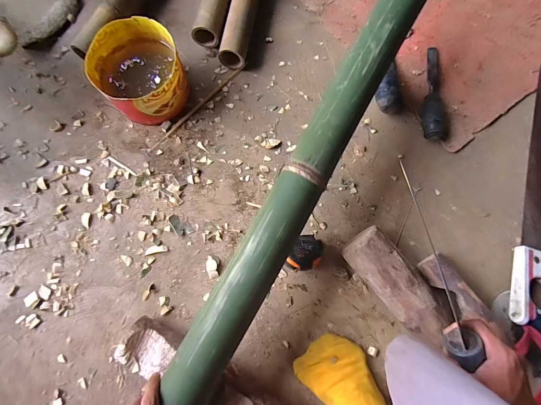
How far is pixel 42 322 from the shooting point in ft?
1.598

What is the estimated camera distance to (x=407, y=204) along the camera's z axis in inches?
21.07

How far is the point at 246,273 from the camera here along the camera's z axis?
15.03 inches

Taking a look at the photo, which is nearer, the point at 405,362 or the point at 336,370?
the point at 405,362

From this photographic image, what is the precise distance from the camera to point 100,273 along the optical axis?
503 mm

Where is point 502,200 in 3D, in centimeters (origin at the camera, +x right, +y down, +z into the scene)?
(40.9, -0.3, 52.4)

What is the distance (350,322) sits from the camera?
1.619 feet

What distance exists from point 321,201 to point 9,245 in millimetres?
535

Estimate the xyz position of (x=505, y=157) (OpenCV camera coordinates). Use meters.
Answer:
(0.430, -0.083, 0.545)

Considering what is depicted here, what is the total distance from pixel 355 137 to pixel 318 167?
197 millimetres

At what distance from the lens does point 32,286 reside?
0.493 meters

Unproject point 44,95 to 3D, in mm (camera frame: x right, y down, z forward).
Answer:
(-420, -199, 554)

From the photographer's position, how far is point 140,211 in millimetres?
524

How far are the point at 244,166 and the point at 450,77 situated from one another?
1.413 feet

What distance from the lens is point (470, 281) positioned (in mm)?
505

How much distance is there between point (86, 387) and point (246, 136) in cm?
49.3

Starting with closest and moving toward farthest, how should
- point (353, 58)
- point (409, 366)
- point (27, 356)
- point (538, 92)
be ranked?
1. point (409, 366)
2. point (353, 58)
3. point (27, 356)
4. point (538, 92)

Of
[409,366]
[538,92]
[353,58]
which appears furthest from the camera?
[538,92]

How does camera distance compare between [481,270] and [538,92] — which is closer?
[481,270]

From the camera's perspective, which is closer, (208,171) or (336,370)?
(336,370)

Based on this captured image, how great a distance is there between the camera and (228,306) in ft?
1.224

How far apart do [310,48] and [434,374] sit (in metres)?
0.574

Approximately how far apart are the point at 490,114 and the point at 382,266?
37.1 cm
